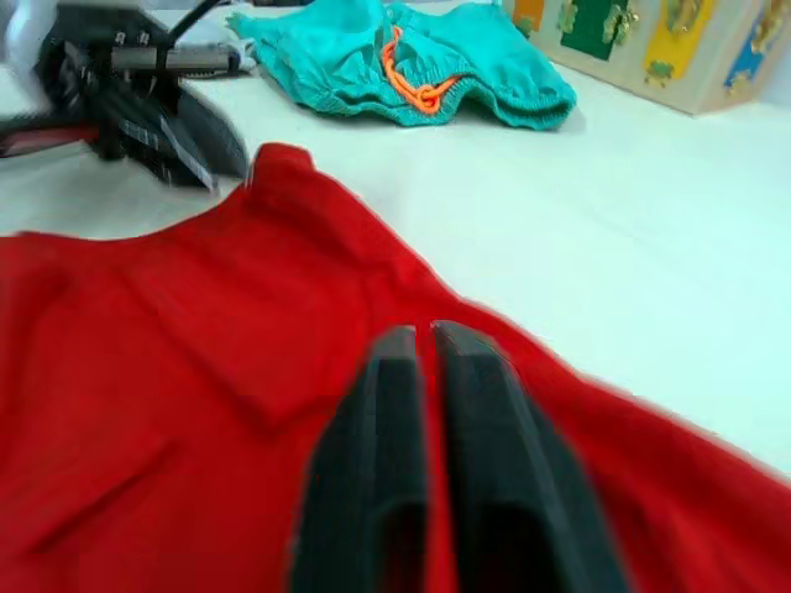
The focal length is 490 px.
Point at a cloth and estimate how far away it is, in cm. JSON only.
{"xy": [319, 52], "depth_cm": 41.5}
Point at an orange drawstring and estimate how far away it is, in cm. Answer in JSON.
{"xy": [424, 98], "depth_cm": 41.7}
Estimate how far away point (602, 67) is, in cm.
56.6
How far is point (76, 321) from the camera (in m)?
0.203
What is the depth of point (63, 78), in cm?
21.2
